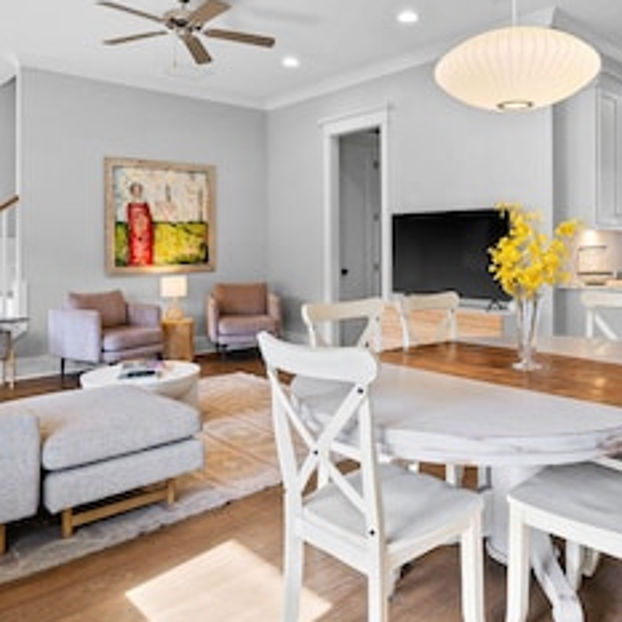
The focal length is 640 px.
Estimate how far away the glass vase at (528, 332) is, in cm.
233.2
